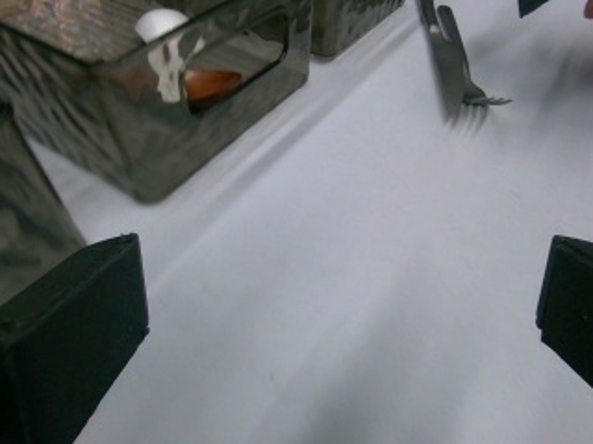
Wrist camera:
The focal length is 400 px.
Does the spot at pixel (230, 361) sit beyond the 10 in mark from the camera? nope
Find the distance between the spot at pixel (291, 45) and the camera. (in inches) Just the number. 9.5
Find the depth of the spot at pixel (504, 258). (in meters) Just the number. 0.193
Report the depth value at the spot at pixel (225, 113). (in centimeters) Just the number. 21.4
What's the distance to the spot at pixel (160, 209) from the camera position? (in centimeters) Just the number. 20.2
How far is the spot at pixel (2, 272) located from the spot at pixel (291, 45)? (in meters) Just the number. 0.187
